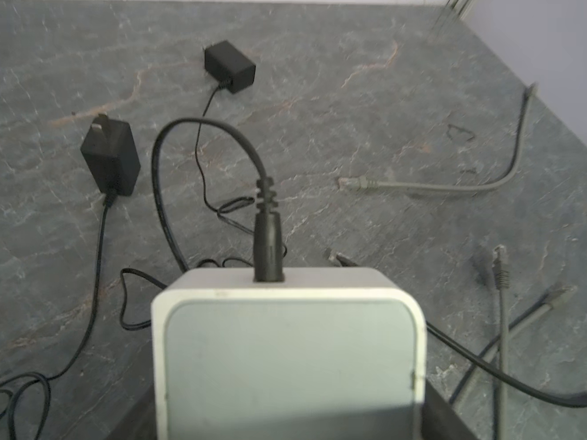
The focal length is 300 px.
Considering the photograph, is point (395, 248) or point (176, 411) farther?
point (395, 248)

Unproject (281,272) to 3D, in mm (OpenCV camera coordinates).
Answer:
(-3, 14, 84)

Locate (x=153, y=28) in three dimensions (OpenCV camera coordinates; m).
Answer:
(-0.174, -0.221, 0.367)

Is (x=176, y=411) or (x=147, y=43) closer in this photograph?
(x=176, y=411)

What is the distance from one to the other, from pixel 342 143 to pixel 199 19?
0.820 ft

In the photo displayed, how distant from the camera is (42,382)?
0.18 meters

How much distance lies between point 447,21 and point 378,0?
0.458 feet

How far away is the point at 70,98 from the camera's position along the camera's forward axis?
28.7 cm

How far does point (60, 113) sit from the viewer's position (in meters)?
0.28

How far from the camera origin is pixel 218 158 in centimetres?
29.7

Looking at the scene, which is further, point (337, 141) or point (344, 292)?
point (337, 141)

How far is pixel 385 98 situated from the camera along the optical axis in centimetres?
41.7

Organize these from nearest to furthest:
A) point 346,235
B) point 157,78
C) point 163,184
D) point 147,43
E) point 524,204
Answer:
point 163,184 → point 346,235 → point 157,78 → point 147,43 → point 524,204

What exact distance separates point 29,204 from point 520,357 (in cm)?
43.3

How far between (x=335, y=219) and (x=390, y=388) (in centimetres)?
22.3

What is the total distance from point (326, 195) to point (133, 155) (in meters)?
0.18

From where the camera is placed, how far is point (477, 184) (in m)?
0.38

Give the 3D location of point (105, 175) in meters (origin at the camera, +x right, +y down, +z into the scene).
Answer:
(-0.147, -0.032, 0.230)

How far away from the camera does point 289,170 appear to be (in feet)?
1.02

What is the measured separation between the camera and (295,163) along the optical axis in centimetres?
31.9

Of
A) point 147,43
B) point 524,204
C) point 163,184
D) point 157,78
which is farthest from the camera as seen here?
point 524,204

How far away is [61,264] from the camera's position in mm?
215

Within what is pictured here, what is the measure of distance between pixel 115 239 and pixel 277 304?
0.21 meters
